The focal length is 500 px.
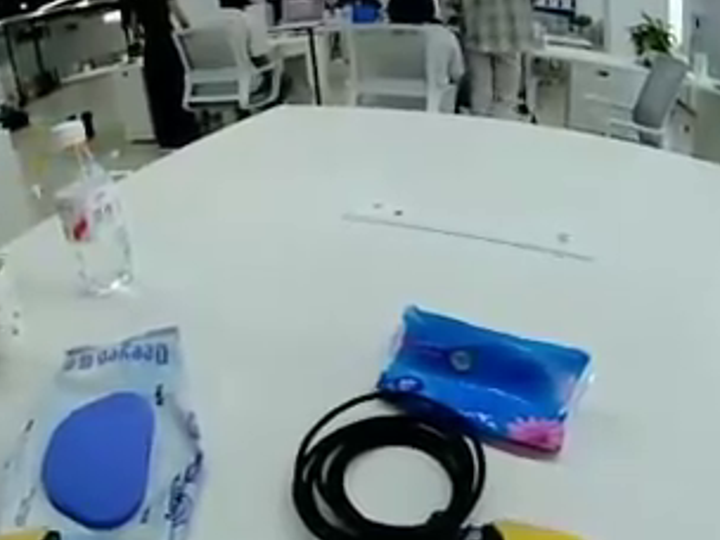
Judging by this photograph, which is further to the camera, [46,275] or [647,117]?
[647,117]

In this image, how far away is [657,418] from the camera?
29.5 cm

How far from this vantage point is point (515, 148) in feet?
2.77

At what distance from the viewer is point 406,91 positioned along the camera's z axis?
245.1 cm

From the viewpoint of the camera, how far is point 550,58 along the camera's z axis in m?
2.48

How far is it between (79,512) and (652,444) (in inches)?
14.02

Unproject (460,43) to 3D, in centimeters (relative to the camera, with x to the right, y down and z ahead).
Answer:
(56.7, -119.0, 242.7)

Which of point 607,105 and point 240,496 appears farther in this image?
point 607,105

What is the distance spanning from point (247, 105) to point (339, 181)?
238.9 centimetres

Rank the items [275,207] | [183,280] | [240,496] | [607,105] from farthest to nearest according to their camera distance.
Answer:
[607,105]
[275,207]
[183,280]
[240,496]

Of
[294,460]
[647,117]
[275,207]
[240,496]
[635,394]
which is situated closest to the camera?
[240,496]

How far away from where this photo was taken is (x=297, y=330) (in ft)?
1.29

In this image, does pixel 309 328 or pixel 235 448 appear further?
pixel 309 328

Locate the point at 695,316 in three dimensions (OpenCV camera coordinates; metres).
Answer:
(0.324, 0.032, 0.399)

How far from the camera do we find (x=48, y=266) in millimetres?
515

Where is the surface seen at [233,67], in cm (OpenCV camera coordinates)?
(-70.8, -123.1, 276.6)

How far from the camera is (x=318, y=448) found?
0.28 m

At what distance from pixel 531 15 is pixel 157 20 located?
8.050ft

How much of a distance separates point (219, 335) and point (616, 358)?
1.046 feet

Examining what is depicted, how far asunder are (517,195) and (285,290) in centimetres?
35.9

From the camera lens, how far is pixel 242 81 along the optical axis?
9.145 feet

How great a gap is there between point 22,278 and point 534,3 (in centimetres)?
263.2

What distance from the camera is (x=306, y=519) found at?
9.10 inches
